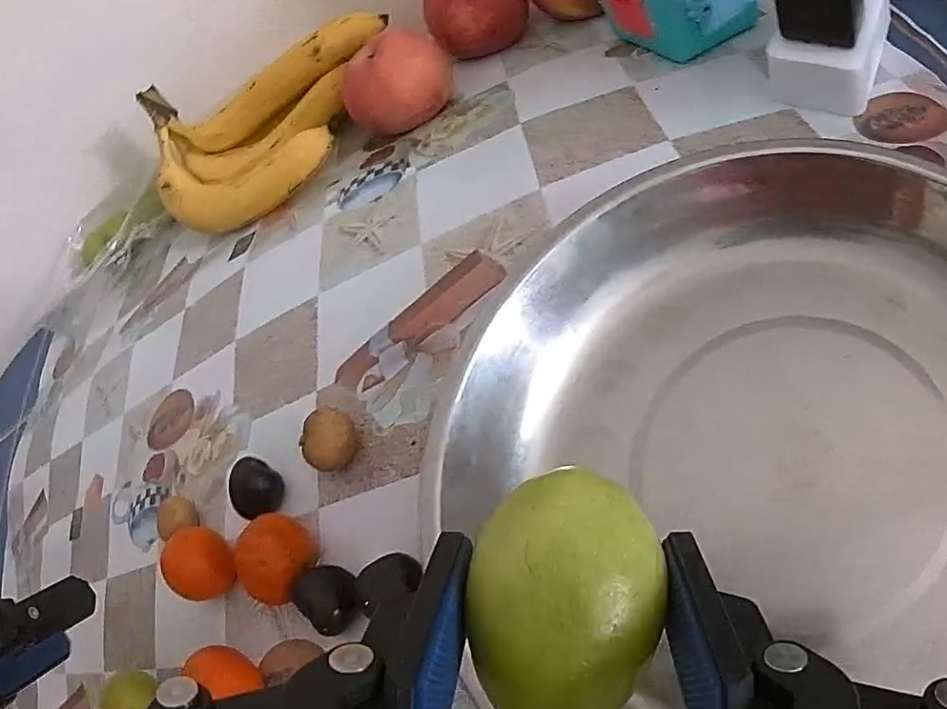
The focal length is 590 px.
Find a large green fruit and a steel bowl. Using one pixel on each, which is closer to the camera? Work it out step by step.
Large green fruit: at (565, 579), depth ≈ 9.4 cm
Steel bowl: at (840, 369), depth ≈ 18.4 cm
Depths: 9.4 < 18.4
Closer to the camera: large green fruit
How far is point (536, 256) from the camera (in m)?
0.207
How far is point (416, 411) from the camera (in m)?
0.238
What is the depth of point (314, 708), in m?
0.064
